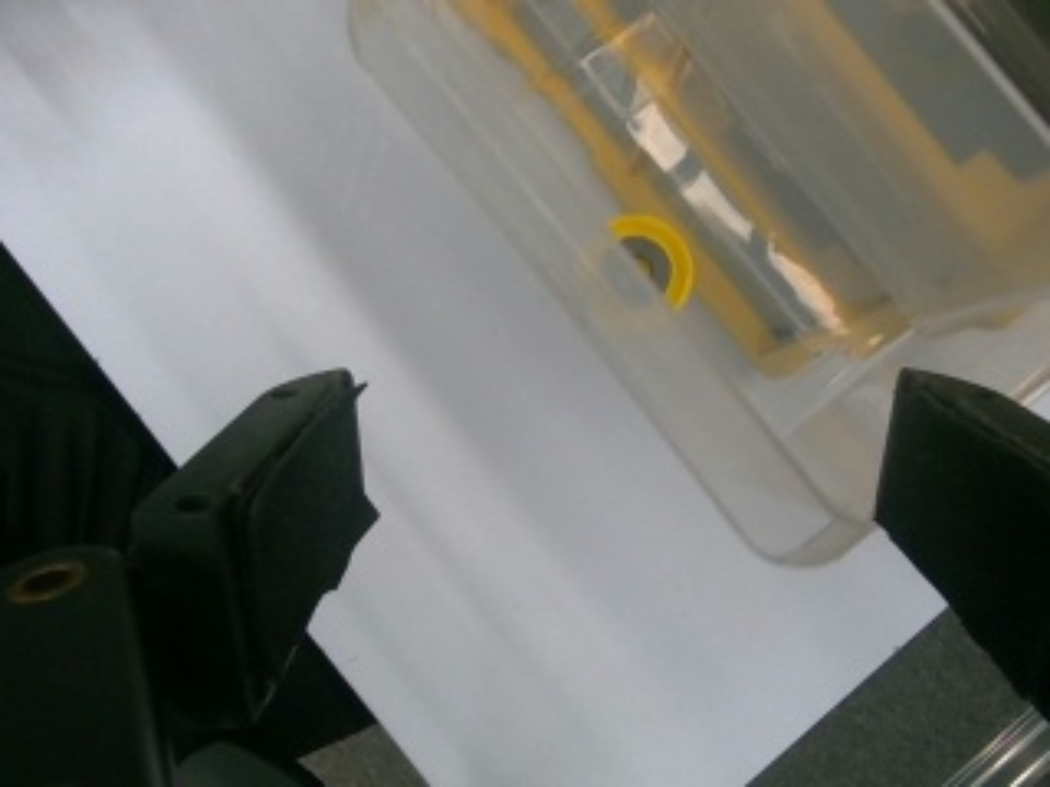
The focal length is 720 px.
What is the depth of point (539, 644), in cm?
39.4
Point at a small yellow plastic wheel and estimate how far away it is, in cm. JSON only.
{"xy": [648, 237], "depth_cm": 38.7}
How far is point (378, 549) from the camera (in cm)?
39.1
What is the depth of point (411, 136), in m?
0.403
